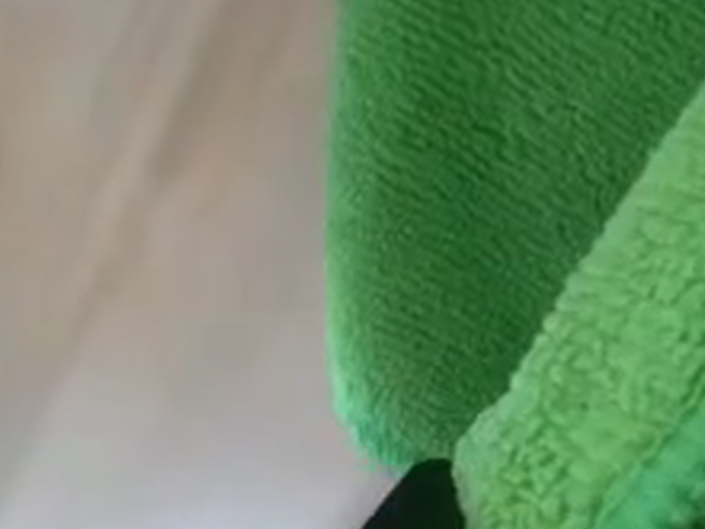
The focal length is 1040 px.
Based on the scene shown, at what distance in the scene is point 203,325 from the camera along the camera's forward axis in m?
0.203

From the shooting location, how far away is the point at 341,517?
19.6 cm

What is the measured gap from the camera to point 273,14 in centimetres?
18.1

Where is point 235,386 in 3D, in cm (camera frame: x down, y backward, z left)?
(2.4, -20.3, 2.3)

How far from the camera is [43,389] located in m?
0.231

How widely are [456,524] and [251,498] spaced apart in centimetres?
12.6

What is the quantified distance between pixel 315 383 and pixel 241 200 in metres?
0.036

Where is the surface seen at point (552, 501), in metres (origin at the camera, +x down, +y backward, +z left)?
(0.018, -0.077, -0.015)

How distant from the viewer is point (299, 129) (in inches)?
7.22

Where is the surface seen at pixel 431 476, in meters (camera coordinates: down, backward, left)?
(0.020, -0.098, -0.008)

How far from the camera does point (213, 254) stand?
0.652ft

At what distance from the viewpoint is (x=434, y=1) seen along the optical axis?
153 mm

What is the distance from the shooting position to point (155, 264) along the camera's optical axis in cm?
20.6

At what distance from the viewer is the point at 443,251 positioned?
0.499 ft
